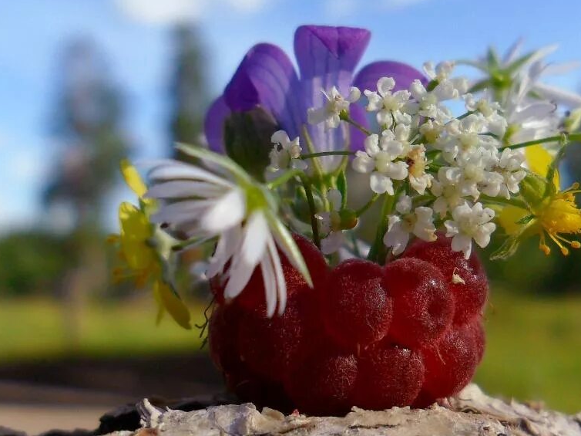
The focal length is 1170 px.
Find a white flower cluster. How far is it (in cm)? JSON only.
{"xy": [437, 157], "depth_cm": 7.0}
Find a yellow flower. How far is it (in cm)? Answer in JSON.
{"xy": [143, 251], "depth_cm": 7.6}
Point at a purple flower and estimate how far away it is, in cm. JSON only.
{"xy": [305, 87], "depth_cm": 7.7}
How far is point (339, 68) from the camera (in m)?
0.077
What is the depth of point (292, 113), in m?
0.078
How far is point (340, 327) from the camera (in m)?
0.069
